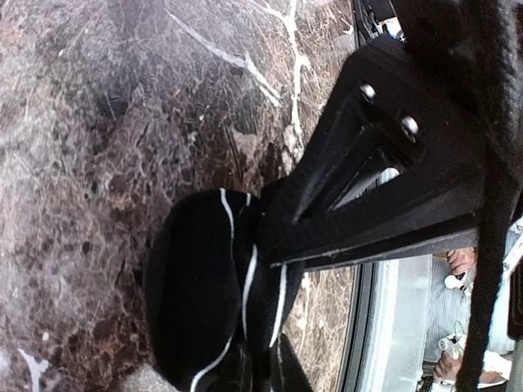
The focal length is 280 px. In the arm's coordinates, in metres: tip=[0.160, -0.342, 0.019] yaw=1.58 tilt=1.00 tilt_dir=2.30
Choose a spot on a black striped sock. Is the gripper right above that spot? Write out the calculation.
Black striped sock: pixel (196, 302)
Where the gripper would land: (238, 337)
Offset right in the picture ≈ -0.023 m
Offset up in the picture ≈ 0.018 m
Picture right, in the arm's axes = (cos(yaw), sin(yaw)) = (cos(1.58), sin(1.58)) = (-0.009, 1.000)
Picture up, in the arm's axes = (-sin(yaw), cos(yaw)) = (-1.000, -0.009)
Move = offset right × picture right + offset up × picture up = -0.023 × (-0.009, 1.000) + 0.018 × (-1.000, -0.009) = (-0.018, -0.023) m
New position = tip + move = (0.160, -0.342) + (-0.018, -0.023) = (0.142, -0.365) m
Distance to move = √((-0.018)² + (-0.023)²) = 0.029 m
Lined up (within 0.02 m)? 0.029 ≥ 0.02, so no
